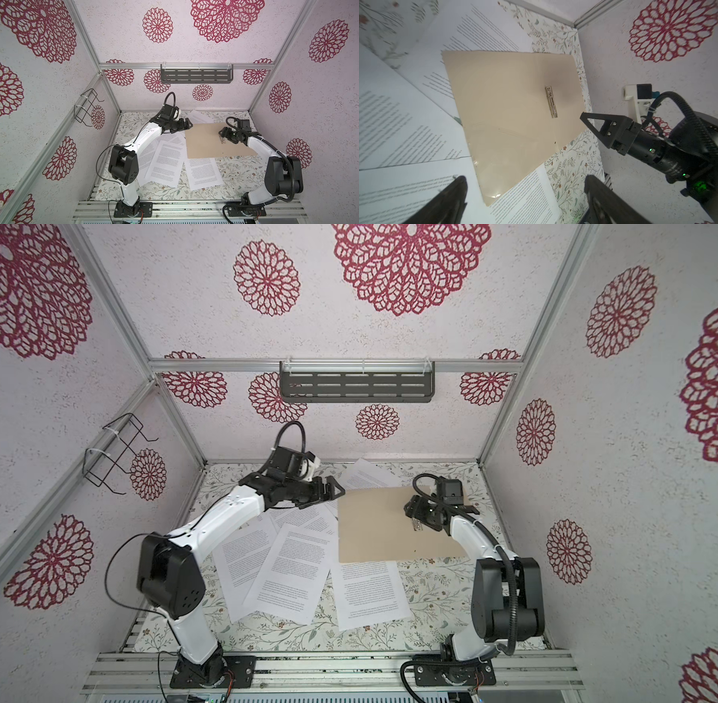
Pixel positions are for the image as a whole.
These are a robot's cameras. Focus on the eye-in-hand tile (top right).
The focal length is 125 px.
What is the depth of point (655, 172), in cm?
52.1
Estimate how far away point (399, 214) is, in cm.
18.7
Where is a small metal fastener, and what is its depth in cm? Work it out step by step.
Pixel: (551, 101)
Opposite edges: (547, 86), (555, 117)
Apparent span = sqrt((555 - 547)**2 + (117 - 86)**2) = 32 px
Physical span ~ 10.3 cm
Depth = focal length * physical span / apparent span = 125 * 10.3 / 32 = 40.2 cm
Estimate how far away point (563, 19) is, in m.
0.55
